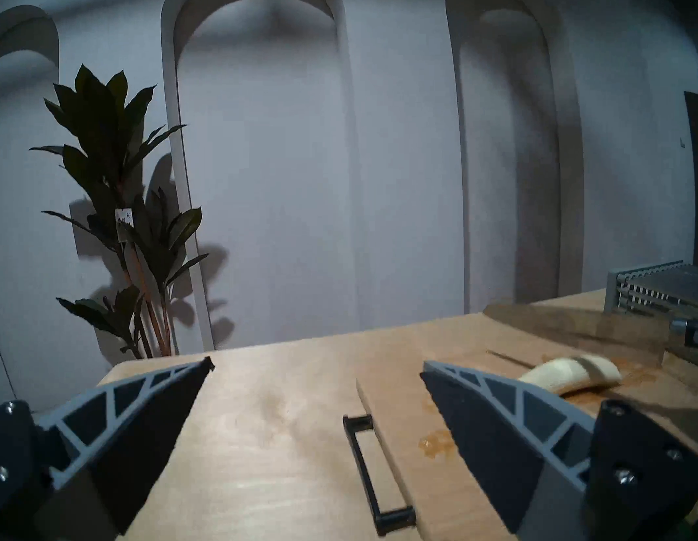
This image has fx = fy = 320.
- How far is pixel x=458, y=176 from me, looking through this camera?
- Pixel x=458, y=176 has a depth from the camera of 152.9 cm.
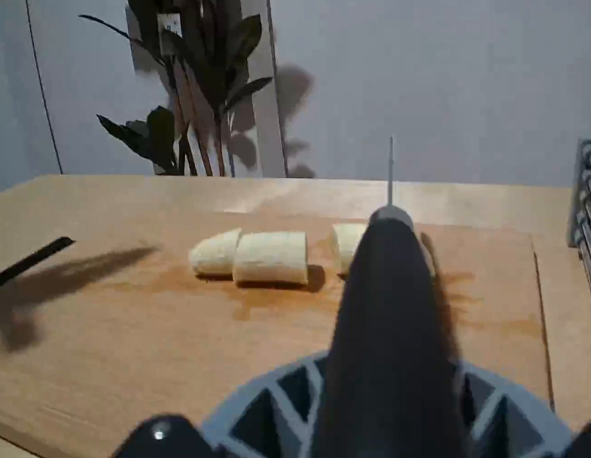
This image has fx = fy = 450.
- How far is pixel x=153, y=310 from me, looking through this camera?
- Pixel x=153, y=310 has a depth from the camera of 28.5 cm.
